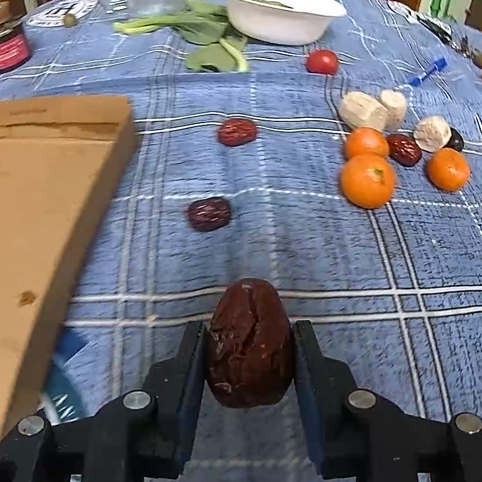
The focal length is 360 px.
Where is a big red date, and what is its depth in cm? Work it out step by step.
Position in the image: (249, 340)
Edges: (206, 343), (292, 343)
Apparent span = 292 - 206 = 86 px
Actual span ≈ 2.7 cm
Distance from the camera = focal length * actual span / apparent span = 360 * 2.7 / 86 = 11.3 cm
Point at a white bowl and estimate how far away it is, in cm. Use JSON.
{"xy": [297, 26], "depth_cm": 32.8}
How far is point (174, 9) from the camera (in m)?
0.387
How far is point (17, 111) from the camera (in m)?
0.233
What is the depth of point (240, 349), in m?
0.101
